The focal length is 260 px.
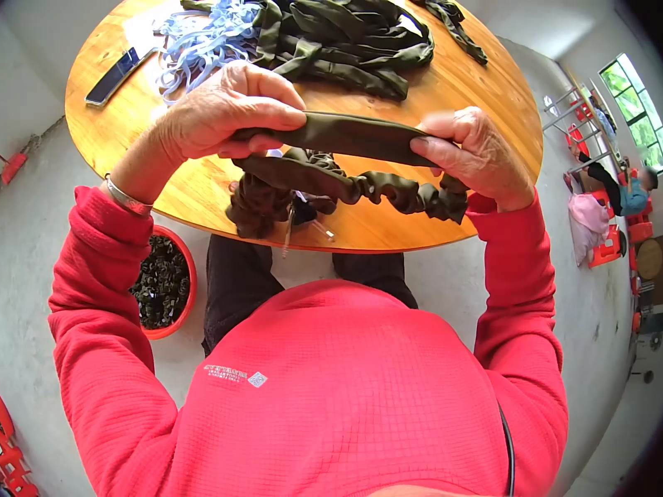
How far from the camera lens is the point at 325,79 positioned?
341mm

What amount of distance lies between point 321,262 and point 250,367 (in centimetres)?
82.4

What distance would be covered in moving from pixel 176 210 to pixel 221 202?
0.059 m

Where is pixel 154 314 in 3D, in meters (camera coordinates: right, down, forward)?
(-0.624, 0.239, 0.724)

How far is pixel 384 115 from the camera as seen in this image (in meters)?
0.362

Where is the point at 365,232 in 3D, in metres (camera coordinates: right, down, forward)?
(0.042, -0.019, 0.315)

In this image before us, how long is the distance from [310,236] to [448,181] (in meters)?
0.169

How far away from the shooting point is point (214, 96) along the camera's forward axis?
133mm

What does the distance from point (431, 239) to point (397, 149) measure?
184 mm

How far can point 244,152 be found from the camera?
17.5 cm

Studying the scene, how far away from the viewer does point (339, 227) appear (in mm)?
310

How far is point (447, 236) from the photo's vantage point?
0.343 metres

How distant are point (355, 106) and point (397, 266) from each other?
39.3 centimetres

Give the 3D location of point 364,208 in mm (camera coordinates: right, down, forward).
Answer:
(41, -50, 317)

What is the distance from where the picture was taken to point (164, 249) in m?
0.785

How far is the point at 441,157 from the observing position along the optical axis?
0.177 meters

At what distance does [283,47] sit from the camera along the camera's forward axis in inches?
13.00
